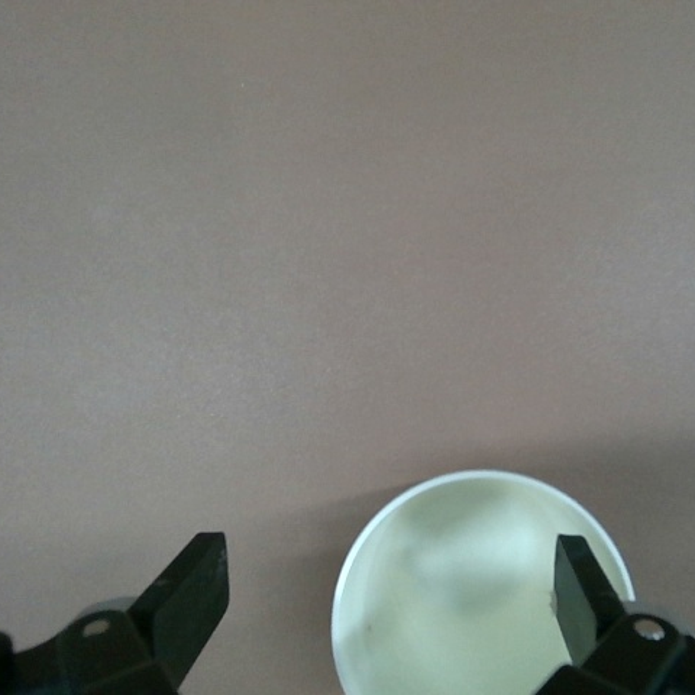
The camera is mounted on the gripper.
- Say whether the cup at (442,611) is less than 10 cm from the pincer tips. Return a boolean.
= true
